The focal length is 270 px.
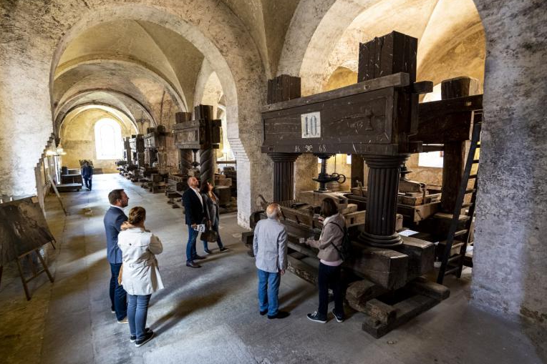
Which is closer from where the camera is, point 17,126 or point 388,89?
point 388,89

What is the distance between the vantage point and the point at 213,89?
33.4 feet

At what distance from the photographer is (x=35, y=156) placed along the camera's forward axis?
4470mm

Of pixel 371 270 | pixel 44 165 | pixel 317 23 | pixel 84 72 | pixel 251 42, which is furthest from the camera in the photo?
pixel 84 72

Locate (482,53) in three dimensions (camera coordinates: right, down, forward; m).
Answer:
(7.58, -4.68, 10.16)

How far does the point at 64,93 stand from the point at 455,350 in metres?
17.3

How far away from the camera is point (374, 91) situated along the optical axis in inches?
125

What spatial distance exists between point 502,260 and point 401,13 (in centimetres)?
768

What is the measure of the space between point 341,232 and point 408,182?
3281mm

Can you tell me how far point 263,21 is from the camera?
6144 millimetres

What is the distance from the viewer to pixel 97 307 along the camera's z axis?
144 inches

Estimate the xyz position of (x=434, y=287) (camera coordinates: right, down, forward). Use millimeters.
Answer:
(2147, 1409, 3766)

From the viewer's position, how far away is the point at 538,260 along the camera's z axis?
3246 mm

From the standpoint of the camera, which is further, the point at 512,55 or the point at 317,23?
the point at 317,23

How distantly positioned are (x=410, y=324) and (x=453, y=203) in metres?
3.08

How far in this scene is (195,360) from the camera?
2.75m

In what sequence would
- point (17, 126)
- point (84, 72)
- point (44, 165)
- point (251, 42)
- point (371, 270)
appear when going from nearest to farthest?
point (371, 270) < point (17, 126) < point (251, 42) < point (44, 165) < point (84, 72)

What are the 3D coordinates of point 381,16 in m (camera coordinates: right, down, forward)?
(3.14, -4.83, 7.98)

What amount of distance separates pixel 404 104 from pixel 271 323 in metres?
2.98

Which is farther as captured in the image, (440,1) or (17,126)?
(440,1)

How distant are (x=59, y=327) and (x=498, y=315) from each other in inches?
212

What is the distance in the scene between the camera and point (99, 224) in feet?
25.1

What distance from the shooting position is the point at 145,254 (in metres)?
2.78
